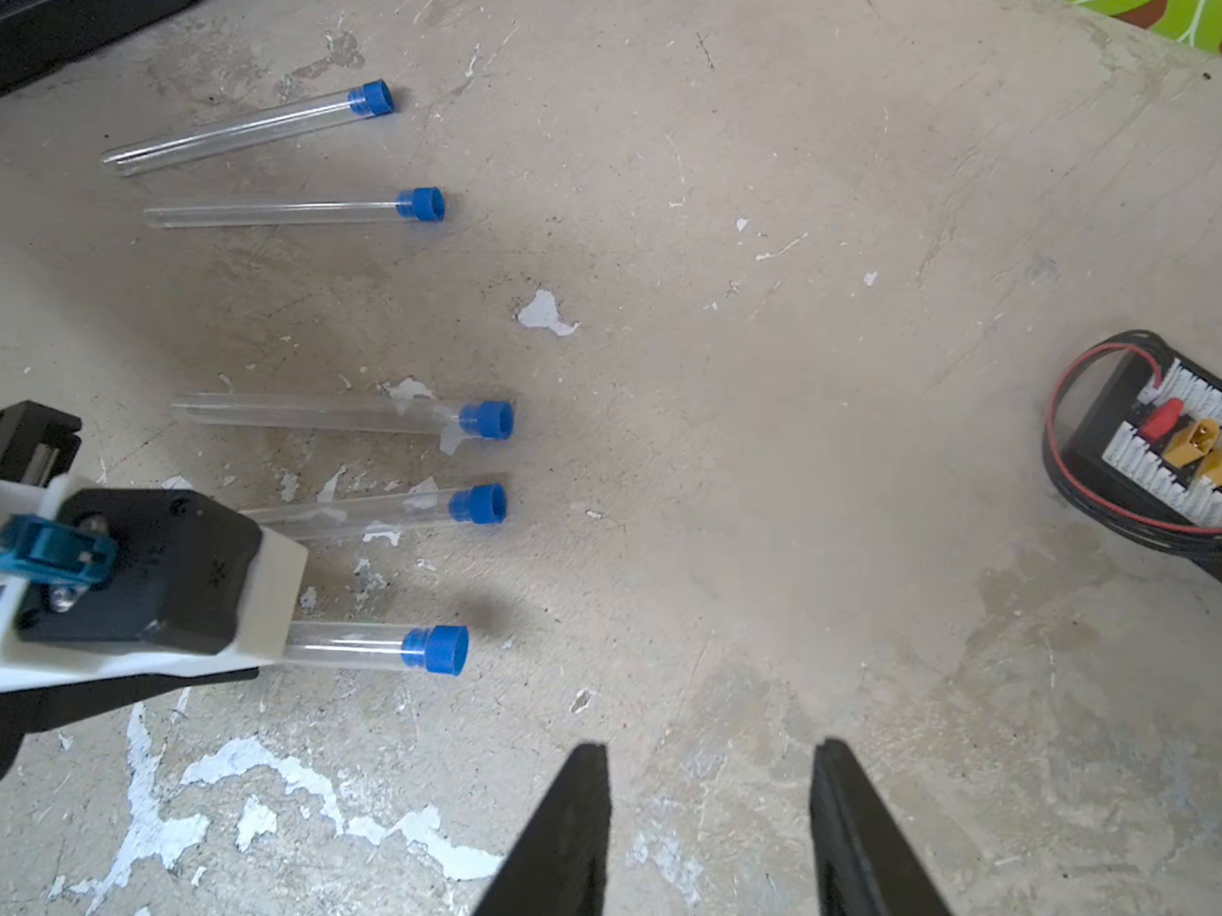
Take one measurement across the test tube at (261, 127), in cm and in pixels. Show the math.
Physical size ≈ 16.9 cm
Opposite edges: (105, 166), (390, 95)
Size in pixels = √((390 - 105)² + (166 - 95)²) = 294 px
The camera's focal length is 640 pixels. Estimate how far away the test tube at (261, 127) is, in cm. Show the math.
Distance = focal length · physical size / size in pixels = 640 · 16.9 / 294 = 36.8 cm
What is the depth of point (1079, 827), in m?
0.232
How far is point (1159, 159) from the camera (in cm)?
34.0
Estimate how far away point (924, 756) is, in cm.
24.2
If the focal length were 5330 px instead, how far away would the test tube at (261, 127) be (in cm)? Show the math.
Distance = focal length · physical size / size in pixels = 5330 · 16.9 / 294 = 306.4 cm
